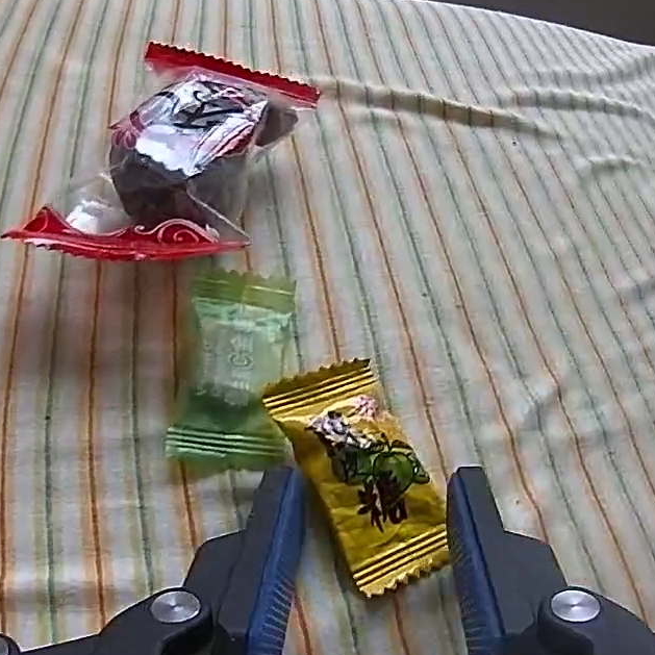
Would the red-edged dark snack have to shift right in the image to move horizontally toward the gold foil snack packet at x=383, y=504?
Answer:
yes
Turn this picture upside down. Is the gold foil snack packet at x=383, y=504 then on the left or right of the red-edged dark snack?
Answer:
left
